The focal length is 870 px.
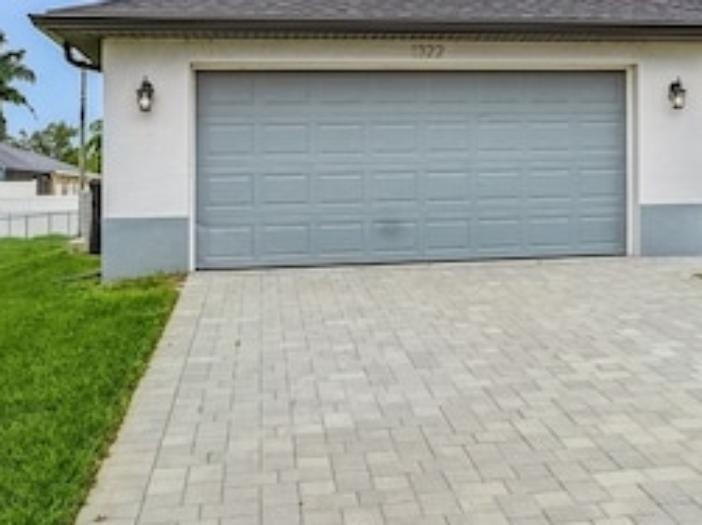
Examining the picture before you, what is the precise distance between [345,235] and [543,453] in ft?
20.8

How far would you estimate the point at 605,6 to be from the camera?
34.4 feet

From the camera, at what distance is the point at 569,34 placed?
393 inches

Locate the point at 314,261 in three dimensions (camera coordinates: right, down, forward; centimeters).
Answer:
(-38, -5, 1052)

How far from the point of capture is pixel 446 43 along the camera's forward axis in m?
10.1

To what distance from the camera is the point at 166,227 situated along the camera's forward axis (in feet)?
33.8

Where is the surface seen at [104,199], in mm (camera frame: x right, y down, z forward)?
(-2679, -754, 10233)

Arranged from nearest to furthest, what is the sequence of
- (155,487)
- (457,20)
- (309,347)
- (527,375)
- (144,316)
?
(155,487) → (527,375) → (309,347) → (144,316) → (457,20)

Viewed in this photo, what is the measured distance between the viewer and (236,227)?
412 inches

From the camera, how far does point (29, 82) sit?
47.1 meters

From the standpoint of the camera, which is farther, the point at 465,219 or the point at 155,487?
the point at 465,219

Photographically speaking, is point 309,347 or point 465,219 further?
point 465,219

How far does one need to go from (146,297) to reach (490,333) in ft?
12.1

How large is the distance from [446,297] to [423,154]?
8.25ft

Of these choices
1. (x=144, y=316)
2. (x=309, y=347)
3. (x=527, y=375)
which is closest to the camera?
(x=527, y=375)

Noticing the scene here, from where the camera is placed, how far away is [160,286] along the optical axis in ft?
31.7

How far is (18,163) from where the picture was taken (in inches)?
1581

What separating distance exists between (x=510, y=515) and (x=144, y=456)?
195 cm

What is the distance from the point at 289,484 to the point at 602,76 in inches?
310

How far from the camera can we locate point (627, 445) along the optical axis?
4.41 m

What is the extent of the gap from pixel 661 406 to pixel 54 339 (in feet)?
15.5

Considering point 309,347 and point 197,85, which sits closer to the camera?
point 309,347

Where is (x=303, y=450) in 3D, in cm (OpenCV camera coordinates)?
(-21, 92, 463)
